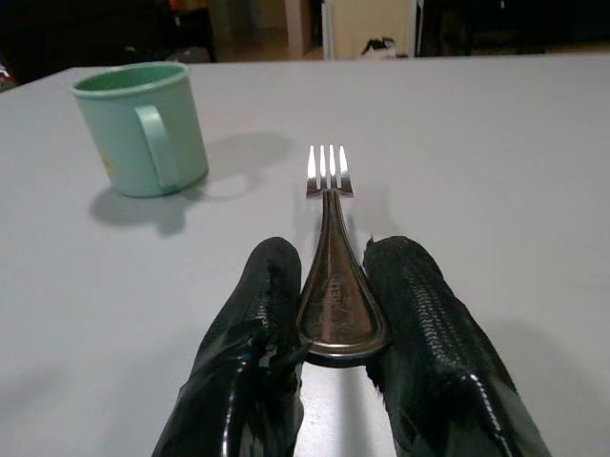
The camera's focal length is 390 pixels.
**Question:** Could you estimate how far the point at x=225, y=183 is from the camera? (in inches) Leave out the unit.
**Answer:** 11.2

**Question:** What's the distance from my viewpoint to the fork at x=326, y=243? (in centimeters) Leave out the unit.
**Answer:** 10.4

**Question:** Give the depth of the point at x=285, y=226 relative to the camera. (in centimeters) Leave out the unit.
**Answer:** 23.3

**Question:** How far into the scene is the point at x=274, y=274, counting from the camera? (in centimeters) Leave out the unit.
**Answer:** 7.7

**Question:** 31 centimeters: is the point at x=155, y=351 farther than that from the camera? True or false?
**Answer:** false

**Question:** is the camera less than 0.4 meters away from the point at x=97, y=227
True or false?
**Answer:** true

